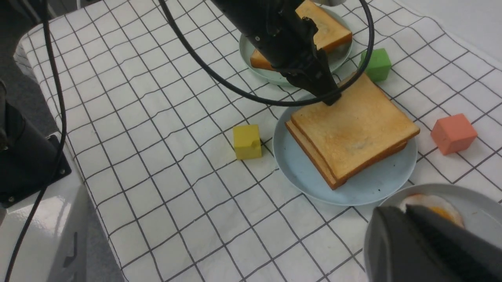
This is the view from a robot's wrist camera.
Q1. Let's figure out how wide the yellow cube at x=246, y=142 is.
A1. 3.6 cm

Q2. Distance of the green cube at x=379, y=65 from the lens?
A2. 52.3 cm

